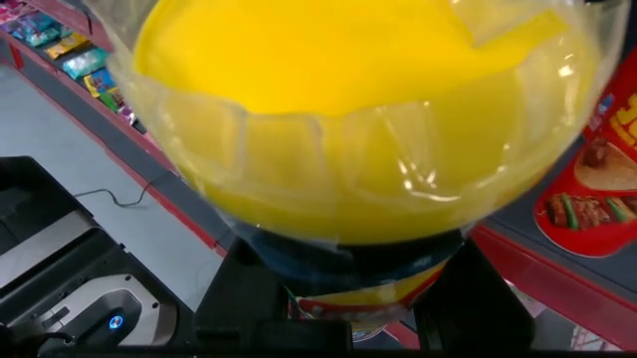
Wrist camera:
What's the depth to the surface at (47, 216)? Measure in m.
0.458 m
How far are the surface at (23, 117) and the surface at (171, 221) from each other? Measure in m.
1.062 m
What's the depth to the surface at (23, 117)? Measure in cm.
164.6 cm
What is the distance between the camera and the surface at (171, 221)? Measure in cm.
132.3 cm
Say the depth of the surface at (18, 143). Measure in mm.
1561 mm
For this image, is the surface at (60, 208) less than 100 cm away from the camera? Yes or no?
Yes
